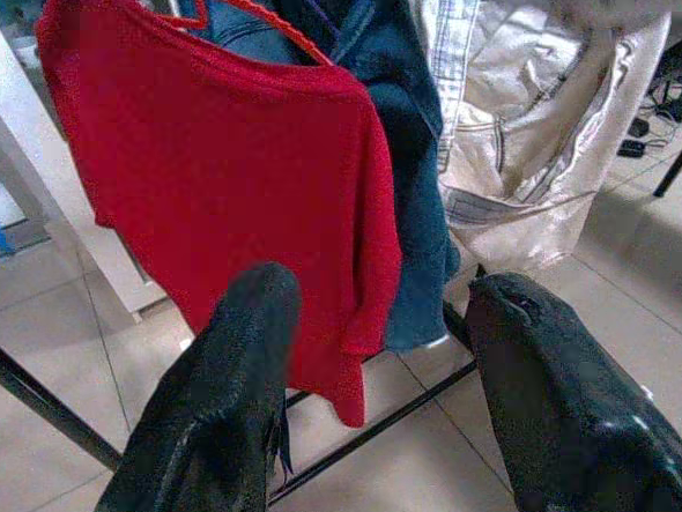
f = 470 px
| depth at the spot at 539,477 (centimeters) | 6.9 |
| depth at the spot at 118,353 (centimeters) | 98.0 |
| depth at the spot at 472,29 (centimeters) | 45.4 |
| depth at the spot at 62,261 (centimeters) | 114.6 |
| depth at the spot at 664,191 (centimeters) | 120.9 |
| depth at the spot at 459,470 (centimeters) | 82.7 |
